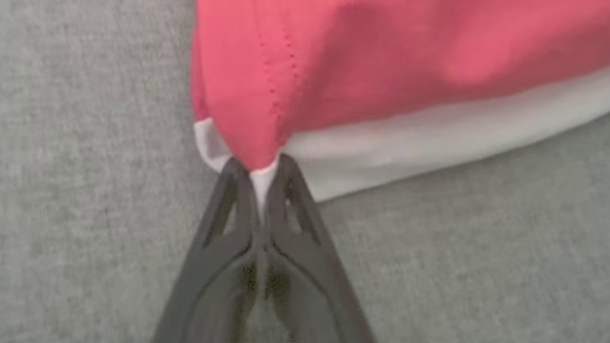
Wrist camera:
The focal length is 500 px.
The actual distance between the spot at pixel (141, 248) and the spot at pixel (46, 216) is close to 1.9 centimetres.
Measured from the camera, the spot at pixel (110, 11) is 11.6 centimetres away.
The spot at pixel (421, 127) sits 12.4 centimetres from the camera.
